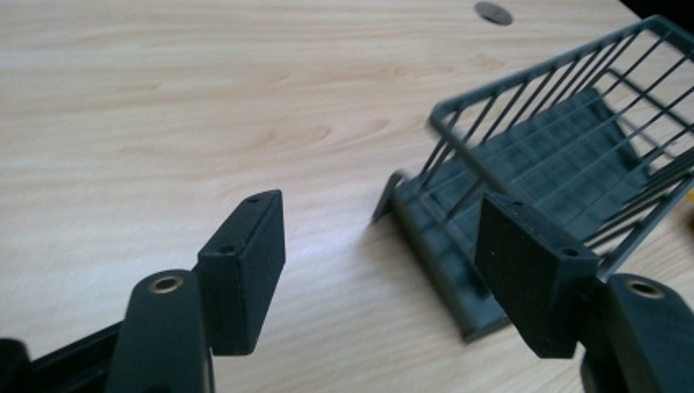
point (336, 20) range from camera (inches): 14
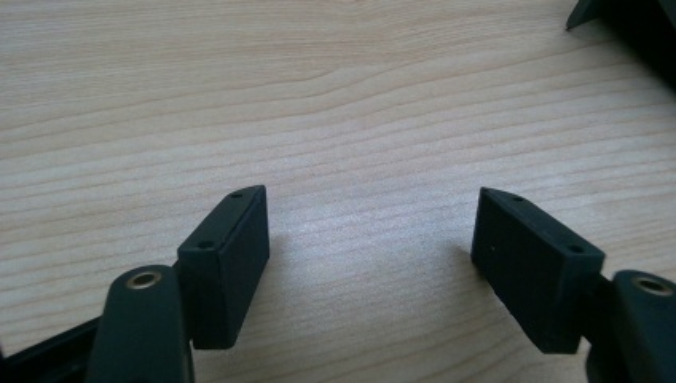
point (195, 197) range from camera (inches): 5
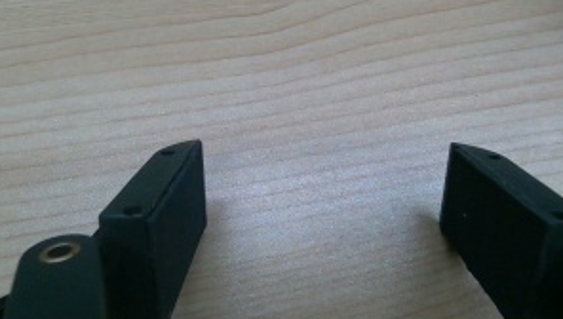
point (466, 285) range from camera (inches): 4
